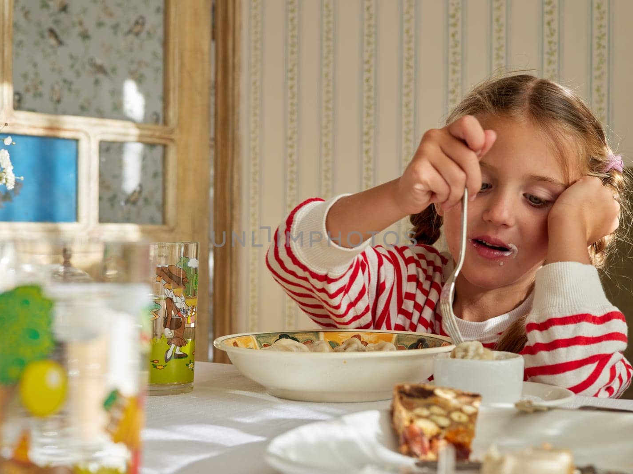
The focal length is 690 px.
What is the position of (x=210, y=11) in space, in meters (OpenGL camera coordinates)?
(-0.39, 0.82, -2.51)

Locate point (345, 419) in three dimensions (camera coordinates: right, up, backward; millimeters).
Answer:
(16, -102, -387)

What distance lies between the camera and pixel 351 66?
7.78 ft

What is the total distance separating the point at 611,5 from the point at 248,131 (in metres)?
1.29

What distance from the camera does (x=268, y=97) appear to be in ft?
8.34

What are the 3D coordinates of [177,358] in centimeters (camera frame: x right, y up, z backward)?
(-13, -11, -64)

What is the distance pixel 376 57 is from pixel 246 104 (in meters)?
0.54

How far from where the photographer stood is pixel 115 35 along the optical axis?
2.30 meters

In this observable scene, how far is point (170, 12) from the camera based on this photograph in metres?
2.39

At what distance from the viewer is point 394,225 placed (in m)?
2.21

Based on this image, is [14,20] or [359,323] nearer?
[359,323]

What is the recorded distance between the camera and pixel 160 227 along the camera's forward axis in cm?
238

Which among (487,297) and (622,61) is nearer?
(487,297)

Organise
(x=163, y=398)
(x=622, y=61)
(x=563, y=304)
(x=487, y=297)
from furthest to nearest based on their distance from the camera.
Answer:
(x=622, y=61) > (x=487, y=297) > (x=563, y=304) > (x=163, y=398)

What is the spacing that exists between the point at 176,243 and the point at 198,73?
1953mm

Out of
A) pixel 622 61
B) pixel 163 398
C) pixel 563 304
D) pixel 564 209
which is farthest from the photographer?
pixel 622 61

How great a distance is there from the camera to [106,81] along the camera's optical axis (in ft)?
7.48

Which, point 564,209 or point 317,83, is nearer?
point 564,209

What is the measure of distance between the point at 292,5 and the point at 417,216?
4.58 feet

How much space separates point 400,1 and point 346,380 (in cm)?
193

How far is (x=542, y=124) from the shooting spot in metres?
1.09

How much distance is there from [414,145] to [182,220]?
85 centimetres

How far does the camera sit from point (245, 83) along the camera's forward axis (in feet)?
8.47
